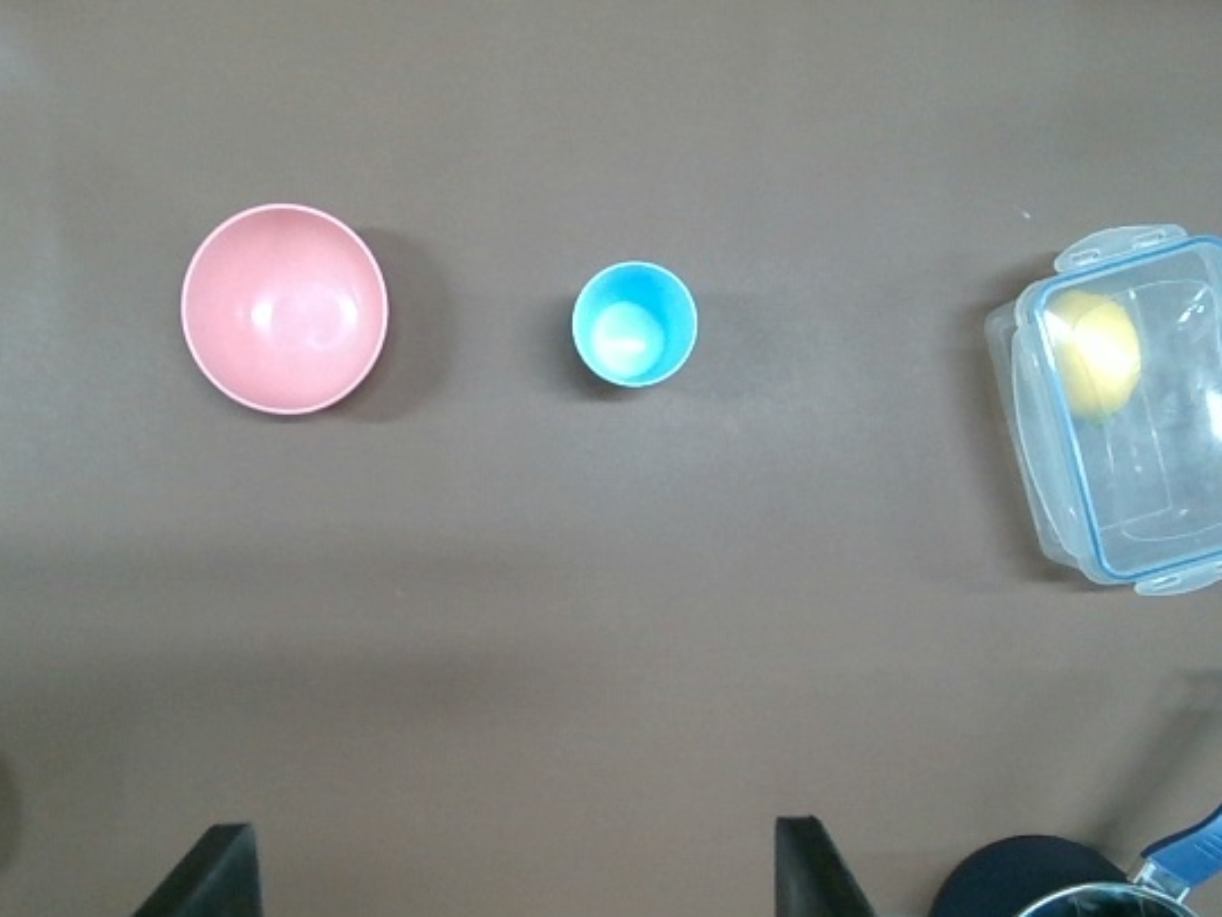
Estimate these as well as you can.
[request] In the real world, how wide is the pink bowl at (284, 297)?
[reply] Best guess: 13.2 centimeters.
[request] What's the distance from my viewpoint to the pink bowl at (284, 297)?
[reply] Maybe 60.2 centimeters.
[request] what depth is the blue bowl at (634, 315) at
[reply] Somewhere near 60.0 centimeters.
